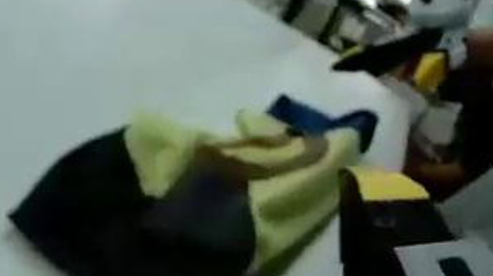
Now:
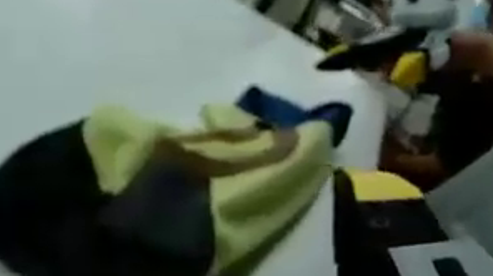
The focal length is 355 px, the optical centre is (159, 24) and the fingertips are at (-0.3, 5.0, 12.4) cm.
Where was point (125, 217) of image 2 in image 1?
[167, 220]
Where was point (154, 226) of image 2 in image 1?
[195, 227]
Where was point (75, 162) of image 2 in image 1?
[118, 167]
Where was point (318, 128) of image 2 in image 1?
[347, 136]
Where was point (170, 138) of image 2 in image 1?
[209, 145]
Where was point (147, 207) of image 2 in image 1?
[188, 209]
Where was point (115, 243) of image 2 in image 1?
[158, 244]
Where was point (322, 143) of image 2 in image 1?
[350, 150]
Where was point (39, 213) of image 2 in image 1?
[85, 216]
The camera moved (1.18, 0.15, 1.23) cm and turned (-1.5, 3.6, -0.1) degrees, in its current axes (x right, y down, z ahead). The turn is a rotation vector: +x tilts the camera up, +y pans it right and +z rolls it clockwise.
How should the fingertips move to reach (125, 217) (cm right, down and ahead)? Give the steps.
Same point in image 1: (167, 220)
Lens distortion: too large to triangulate
Depth by eye ≈ 16.5 cm
Right of the camera ≈ -1.7 cm
Down from the camera ≈ 10.1 cm
From the fingertips = (right, down, depth) − fingertips = (-1.7, 10.1, 16.5) − (-0.3, 5.0, 12.4) = (-1.4, 5.1, 4.1) cm
Would the fingertips close on that exact spot? no
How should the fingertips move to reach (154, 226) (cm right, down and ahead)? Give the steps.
Same point in image 1: (195, 227)
Lens distortion: too large to triangulate
Depth by eye ≈ 15.8 cm
Right of the camera ≈ -0.3 cm
Down from the camera ≈ 10.2 cm
From the fingertips = (right, down, depth) − fingertips = (-0.3, 10.2, 15.8) − (-0.3, 5.0, 12.4) = (0.0, 5.2, 3.4) cm
Would the fingertips close on that exact spot? no
